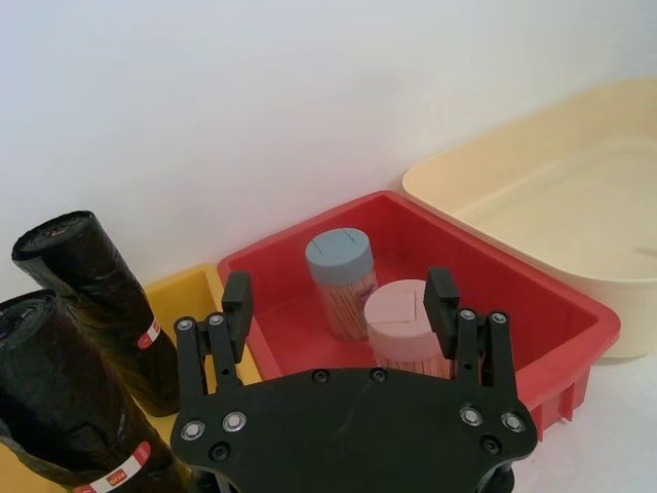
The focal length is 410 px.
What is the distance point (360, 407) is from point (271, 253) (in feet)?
0.853

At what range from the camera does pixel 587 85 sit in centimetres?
51.8

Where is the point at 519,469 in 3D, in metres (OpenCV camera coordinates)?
(0.106, 0.129, 0.224)

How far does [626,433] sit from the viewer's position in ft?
0.763

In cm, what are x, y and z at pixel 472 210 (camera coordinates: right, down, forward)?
(16.3, -3.5, 46.3)

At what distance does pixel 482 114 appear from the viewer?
46.8cm

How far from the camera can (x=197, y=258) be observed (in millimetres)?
375

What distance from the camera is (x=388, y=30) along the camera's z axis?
37.7cm

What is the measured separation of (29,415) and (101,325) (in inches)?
3.59

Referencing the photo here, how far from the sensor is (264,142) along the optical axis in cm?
37.1

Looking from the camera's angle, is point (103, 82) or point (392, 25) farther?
point (392, 25)

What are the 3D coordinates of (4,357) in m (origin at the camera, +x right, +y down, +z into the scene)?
(-0.121, 0.044, 0.148)

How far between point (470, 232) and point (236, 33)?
0.812 feet

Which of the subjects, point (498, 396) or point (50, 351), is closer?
point (498, 396)

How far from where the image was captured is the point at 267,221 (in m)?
0.396

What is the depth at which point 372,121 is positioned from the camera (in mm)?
413

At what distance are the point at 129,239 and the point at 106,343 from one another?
0.116 m

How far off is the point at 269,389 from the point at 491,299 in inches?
8.80

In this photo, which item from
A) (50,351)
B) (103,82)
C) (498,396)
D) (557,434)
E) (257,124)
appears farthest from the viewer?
(257,124)

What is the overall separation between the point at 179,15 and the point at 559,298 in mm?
336

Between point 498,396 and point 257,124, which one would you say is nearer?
point 498,396

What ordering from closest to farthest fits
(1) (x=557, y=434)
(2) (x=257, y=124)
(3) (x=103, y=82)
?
(1) (x=557, y=434) → (3) (x=103, y=82) → (2) (x=257, y=124)

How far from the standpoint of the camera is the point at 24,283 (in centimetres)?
31.5
